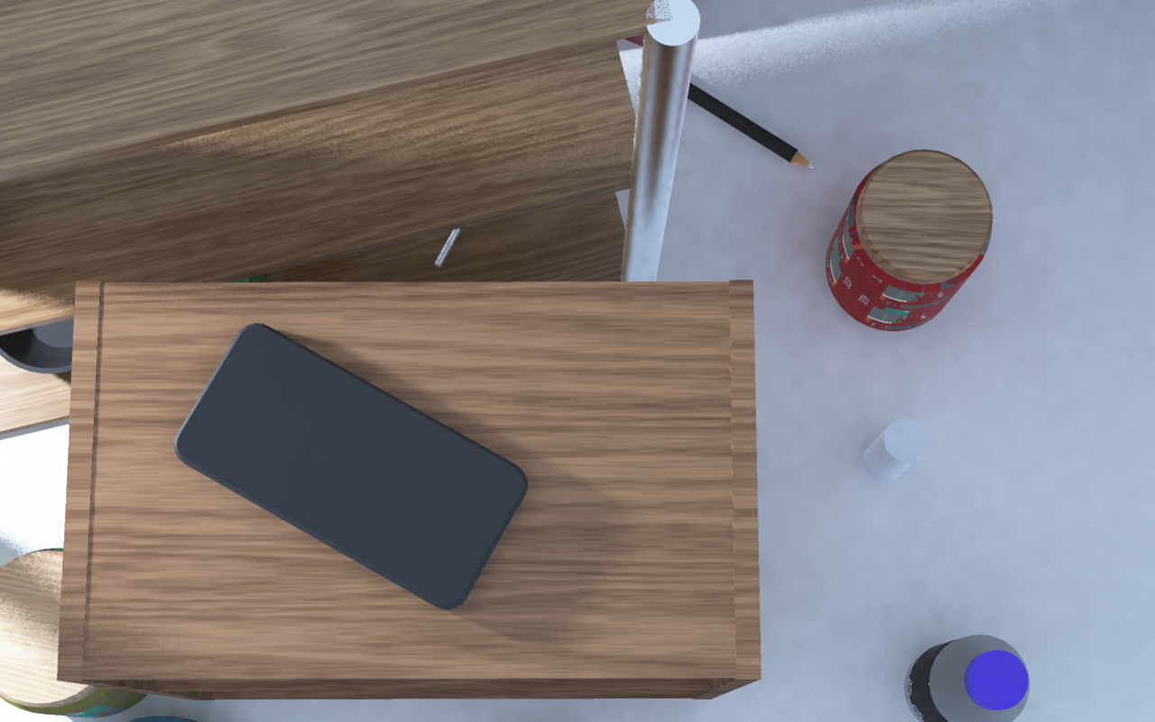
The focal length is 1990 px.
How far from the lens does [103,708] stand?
1.078 metres

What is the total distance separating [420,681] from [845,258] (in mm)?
338

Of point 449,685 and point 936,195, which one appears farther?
point 936,195

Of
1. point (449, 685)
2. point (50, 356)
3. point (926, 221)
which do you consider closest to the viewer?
point (449, 685)

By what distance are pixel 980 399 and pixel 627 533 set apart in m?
0.397

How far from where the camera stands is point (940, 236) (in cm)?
106.3

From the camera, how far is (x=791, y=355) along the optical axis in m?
1.178

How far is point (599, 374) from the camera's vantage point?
33.78 inches

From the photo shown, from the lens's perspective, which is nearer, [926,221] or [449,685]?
[449,685]

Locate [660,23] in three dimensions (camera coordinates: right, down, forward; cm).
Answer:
(3.1, -12.8, 75.9)

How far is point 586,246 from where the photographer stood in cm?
118.2

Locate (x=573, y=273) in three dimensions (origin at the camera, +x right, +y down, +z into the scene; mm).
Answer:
(-2, -52, 1179)

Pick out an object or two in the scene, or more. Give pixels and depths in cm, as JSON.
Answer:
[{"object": "jar", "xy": [909, 239], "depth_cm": 106.2}, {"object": "bottle", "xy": [967, 681], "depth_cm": 100.8}]

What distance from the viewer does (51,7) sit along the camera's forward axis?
760mm

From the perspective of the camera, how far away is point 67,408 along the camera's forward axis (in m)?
1.163

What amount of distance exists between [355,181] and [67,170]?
14.0 centimetres

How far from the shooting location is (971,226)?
1.064 meters

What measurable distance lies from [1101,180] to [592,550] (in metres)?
0.508
